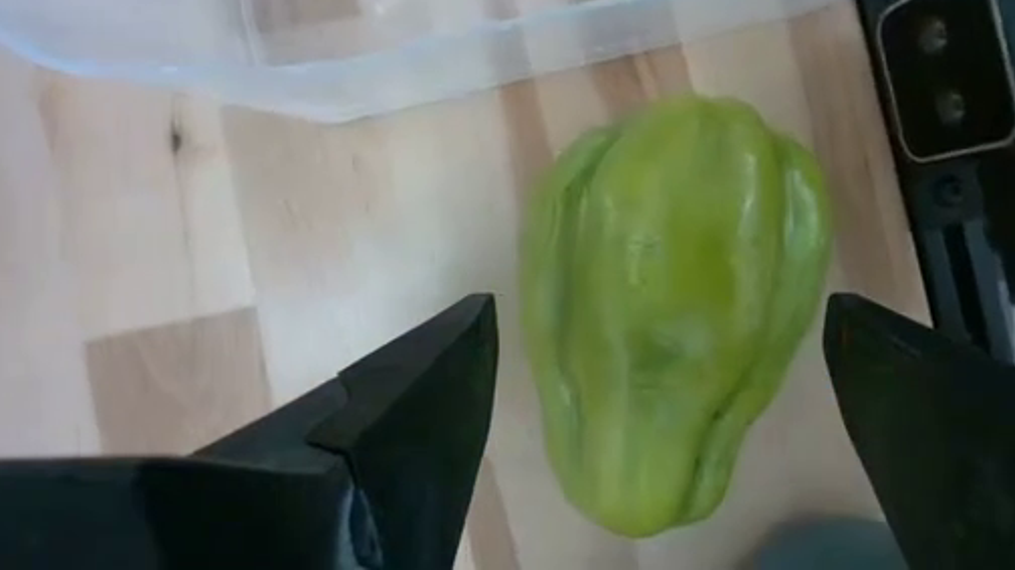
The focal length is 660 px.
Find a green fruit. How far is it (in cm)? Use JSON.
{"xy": [673, 250], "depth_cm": 12.7}
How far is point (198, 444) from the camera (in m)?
0.175
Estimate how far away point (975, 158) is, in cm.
15.7
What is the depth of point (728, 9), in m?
0.189
